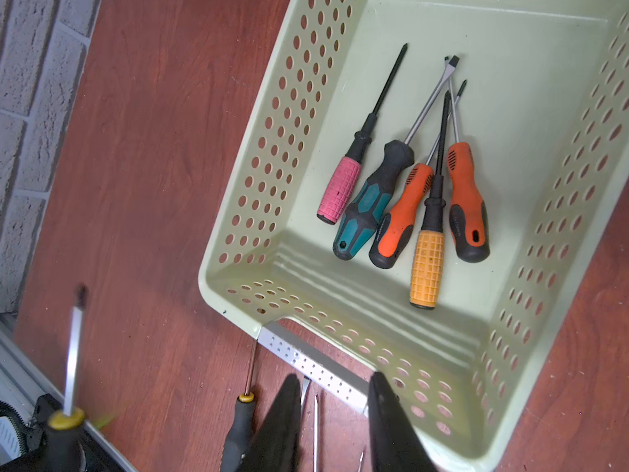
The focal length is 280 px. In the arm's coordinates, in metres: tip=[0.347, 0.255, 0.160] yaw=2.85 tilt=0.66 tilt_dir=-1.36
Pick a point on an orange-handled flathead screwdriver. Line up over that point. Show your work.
Orange-handled flathead screwdriver: pixel (395, 228)
Going straight down, the gripper lands at: (402, 316)
Gap right in the picture ≈ 0.000 m
Gap up in the picture ≈ 0.066 m
Picture right, in the arm's axes = (cos(yaw), sin(yaw)) = (cos(2.85), sin(2.85)) = (-0.958, 0.287)
Picture up, in the arm's axes = (-sin(yaw), cos(yaw)) = (-0.287, -0.958)
Move = gap right * picture right + gap up * picture up = 0.000 * (-0.958, 0.287) + 0.066 * (-0.287, -0.958) = (-0.019, -0.063) m
Target = tip + move = (0.347, 0.255) + (-0.019, -0.063) = (0.328, 0.192) m
Distance to move = sqrt((-0.019)^2 + (-0.063)^2) = 0.066 m
Lined up before the move (within 0.02 m)? 0.066 >= 0.02, so no
